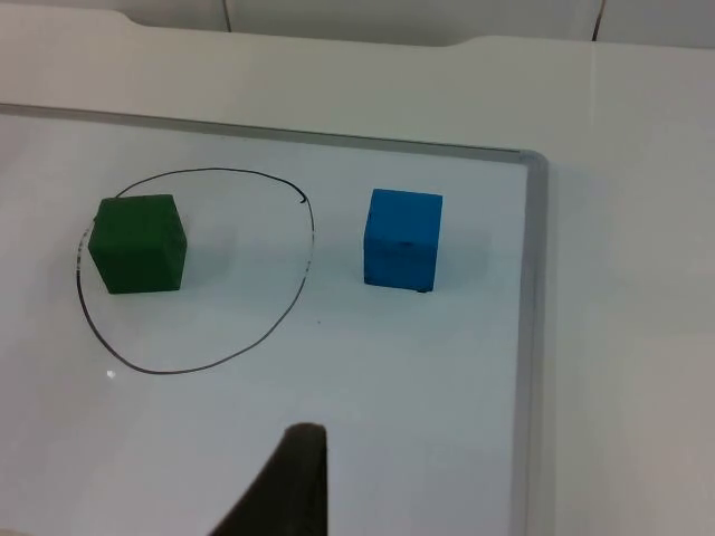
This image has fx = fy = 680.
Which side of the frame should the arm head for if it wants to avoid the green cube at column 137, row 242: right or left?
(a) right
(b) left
a
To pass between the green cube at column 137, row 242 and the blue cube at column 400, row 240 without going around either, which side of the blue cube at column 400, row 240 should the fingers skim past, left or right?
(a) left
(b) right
a
